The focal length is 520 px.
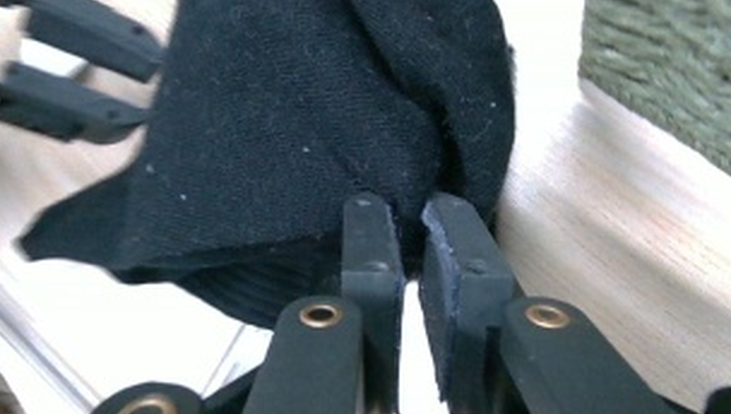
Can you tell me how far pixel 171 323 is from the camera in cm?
17.4

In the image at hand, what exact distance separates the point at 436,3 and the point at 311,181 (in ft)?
0.165

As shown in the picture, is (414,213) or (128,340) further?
(128,340)

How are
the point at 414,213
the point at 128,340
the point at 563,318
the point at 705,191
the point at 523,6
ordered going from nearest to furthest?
the point at 563,318 < the point at 414,213 < the point at 705,191 < the point at 523,6 < the point at 128,340

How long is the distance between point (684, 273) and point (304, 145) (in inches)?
3.94

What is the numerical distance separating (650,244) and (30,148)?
225 mm

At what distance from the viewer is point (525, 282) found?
143 millimetres

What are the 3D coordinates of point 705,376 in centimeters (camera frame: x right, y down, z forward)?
(8.2, 4.1, 12.7)

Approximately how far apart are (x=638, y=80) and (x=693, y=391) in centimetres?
7.7

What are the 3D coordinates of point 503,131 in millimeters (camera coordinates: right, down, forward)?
(31, -17, 118)

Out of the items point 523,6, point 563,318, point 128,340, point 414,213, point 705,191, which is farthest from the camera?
point 128,340

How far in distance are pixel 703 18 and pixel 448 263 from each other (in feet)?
0.208

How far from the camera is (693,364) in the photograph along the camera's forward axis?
128 mm

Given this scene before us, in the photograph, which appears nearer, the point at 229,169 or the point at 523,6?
the point at 229,169

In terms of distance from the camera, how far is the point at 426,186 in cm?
11.2

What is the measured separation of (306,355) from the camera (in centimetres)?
6.2

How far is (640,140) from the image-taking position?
0.141 m

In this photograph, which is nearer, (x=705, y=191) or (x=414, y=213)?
(x=414, y=213)

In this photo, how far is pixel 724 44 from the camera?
9.2 cm

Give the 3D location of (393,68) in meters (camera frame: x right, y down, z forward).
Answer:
(0.006, -0.032, 0.119)

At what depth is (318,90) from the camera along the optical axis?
0.120 metres

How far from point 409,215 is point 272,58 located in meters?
0.051

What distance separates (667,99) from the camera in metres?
0.124
